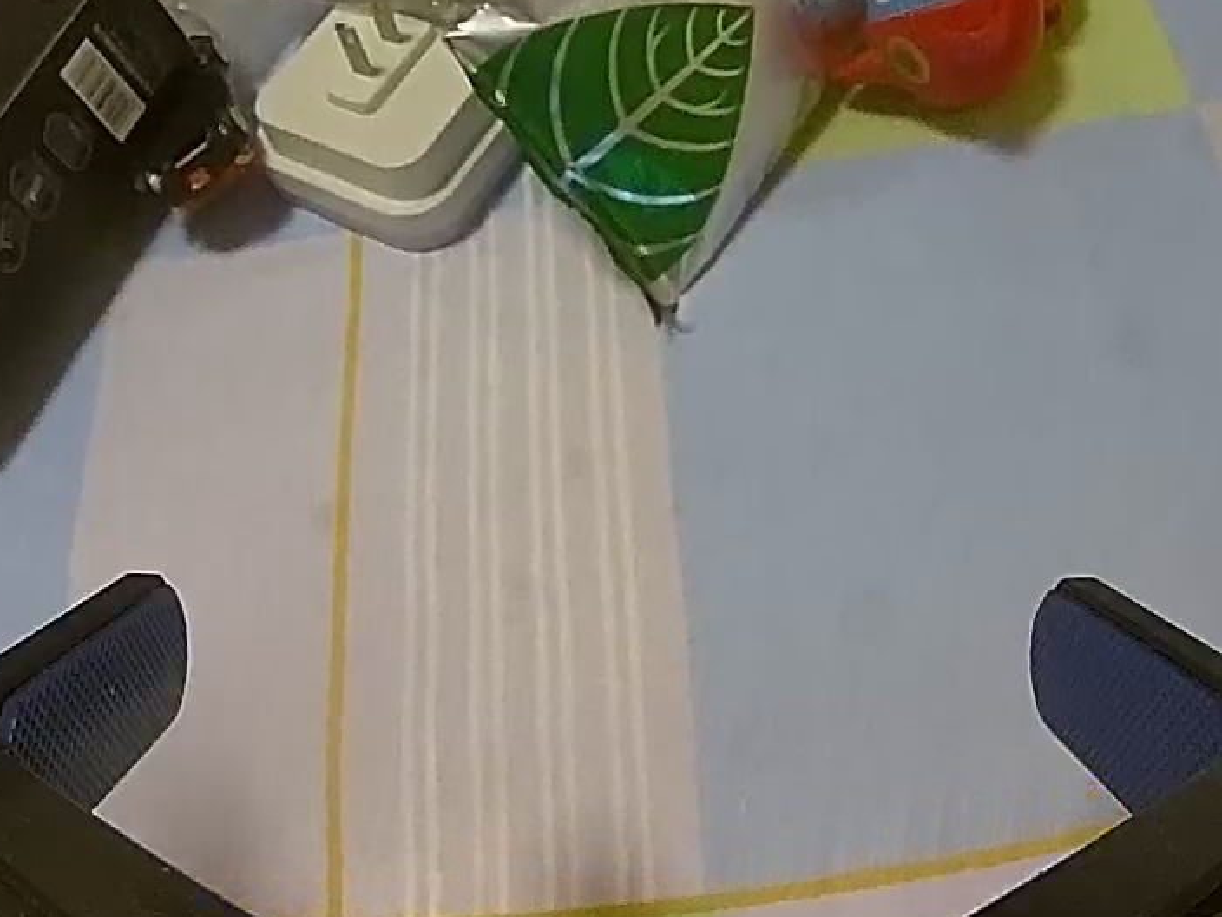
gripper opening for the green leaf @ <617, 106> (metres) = 0.060
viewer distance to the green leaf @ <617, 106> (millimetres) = 295
